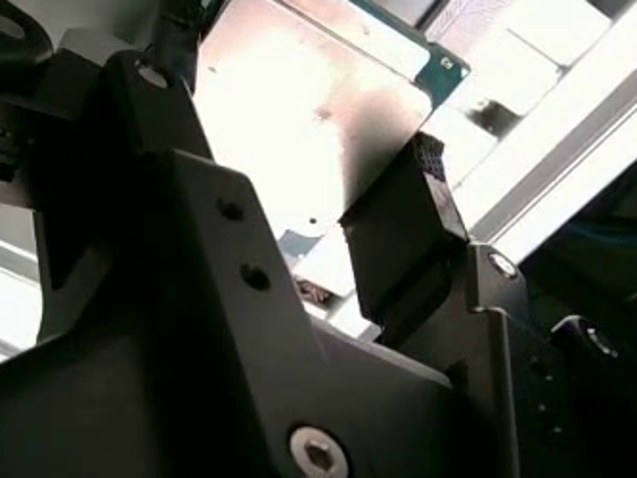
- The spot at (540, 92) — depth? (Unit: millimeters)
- about 212 millimeters
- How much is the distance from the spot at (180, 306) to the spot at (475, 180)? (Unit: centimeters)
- about 16.3 centimeters
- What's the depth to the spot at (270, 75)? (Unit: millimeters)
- about 148 millimeters
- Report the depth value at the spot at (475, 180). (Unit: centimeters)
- about 22.9 centimeters
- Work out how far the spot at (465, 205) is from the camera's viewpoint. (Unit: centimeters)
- about 23.5 centimeters
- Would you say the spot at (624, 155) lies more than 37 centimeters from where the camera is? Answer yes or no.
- no
